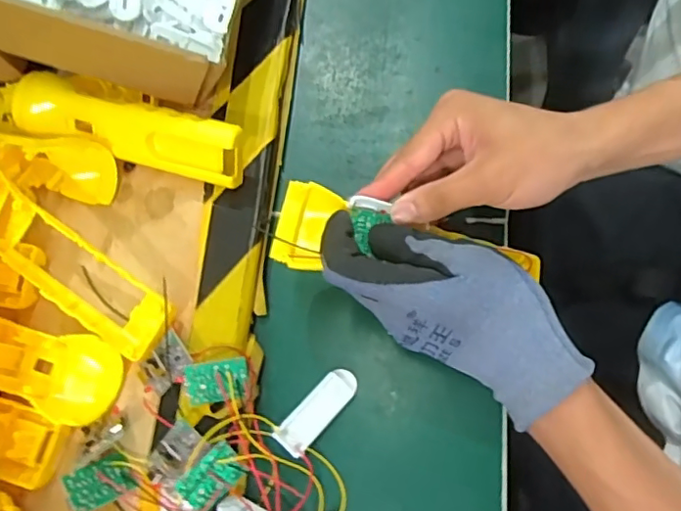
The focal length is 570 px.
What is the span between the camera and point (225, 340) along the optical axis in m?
0.361

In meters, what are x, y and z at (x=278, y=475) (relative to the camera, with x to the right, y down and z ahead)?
(-0.036, 0.129, 0.336)

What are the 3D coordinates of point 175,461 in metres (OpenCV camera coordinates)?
(-0.093, 0.117, 0.330)

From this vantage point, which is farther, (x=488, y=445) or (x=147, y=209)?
(x=147, y=209)

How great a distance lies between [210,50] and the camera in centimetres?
39.1

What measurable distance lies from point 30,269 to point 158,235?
7.9 centimetres

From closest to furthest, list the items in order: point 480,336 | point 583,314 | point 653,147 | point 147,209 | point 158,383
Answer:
point 480,336 < point 653,147 < point 158,383 < point 147,209 < point 583,314

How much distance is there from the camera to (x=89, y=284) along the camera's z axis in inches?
15.48

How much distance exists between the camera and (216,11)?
15.42 inches

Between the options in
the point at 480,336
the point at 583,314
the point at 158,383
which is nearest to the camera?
the point at 480,336

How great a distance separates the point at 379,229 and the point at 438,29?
0.192 metres

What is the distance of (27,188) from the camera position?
0.414 meters

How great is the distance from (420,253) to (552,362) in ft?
0.293

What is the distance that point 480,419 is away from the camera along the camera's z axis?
1.120 ft

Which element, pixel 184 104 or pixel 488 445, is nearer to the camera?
pixel 488 445

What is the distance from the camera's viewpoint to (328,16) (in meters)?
0.443

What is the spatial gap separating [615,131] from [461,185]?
9.3cm

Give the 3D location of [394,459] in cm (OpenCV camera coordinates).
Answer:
(3.3, 12.3, 34.0)

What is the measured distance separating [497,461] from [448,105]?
211 mm

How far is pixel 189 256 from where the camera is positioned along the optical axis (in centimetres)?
38.5

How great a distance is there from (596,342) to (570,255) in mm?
85

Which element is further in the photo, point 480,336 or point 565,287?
point 565,287

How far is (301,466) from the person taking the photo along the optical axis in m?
0.339
